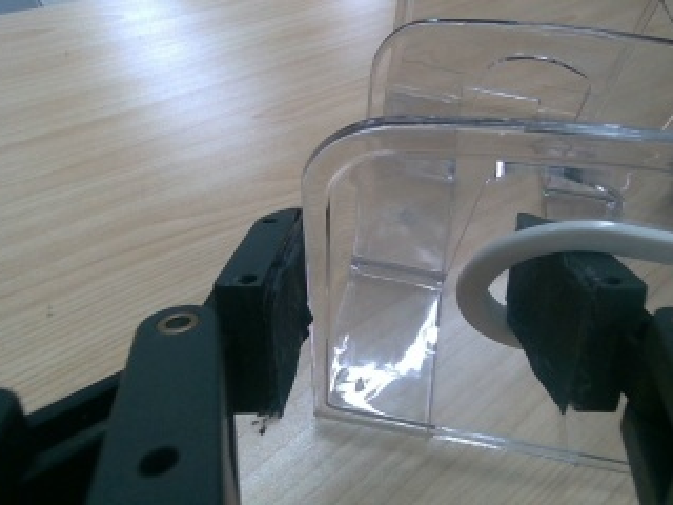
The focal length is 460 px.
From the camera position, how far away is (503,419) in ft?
0.60

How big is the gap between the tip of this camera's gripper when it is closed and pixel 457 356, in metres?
0.10

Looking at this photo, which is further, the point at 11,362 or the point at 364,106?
the point at 364,106

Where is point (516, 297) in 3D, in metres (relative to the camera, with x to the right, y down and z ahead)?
(0.041, 0.010, 0.101)

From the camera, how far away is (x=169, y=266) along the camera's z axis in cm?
22.9

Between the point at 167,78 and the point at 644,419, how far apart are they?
0.34 m

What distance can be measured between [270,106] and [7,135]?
0.15m

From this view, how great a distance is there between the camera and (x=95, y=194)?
0.26m

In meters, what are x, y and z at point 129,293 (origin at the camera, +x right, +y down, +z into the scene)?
(-0.095, 0.019, 0.220)

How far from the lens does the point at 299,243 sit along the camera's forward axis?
0.10 metres

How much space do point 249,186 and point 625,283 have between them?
0.716 ft

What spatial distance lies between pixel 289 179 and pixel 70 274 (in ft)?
0.39

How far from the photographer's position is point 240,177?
0.27 metres

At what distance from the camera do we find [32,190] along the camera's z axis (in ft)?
0.85

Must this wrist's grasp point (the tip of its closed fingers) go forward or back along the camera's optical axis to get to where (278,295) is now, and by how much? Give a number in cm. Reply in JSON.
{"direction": "back", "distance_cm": 3.0}

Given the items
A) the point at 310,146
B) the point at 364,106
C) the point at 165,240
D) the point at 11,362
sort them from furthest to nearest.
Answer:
the point at 364,106 → the point at 310,146 → the point at 165,240 → the point at 11,362

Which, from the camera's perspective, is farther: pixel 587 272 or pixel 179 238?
pixel 179 238

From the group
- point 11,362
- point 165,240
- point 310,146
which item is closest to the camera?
point 11,362

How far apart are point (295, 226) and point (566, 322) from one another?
2.21 inches

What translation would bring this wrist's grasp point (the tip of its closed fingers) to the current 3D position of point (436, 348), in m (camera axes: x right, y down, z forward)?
(0.024, 0.035, 0.089)

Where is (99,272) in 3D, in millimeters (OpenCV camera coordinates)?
(-111, 9, 227)

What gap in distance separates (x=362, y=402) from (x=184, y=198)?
0.482 ft

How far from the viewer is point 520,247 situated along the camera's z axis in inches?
3.39

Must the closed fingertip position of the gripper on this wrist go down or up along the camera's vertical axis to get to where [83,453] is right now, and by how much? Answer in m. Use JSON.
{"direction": "down", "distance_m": 0.021}

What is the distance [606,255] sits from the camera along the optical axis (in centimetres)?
8.1

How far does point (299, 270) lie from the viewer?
0.10 metres

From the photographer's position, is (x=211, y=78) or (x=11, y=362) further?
(x=211, y=78)
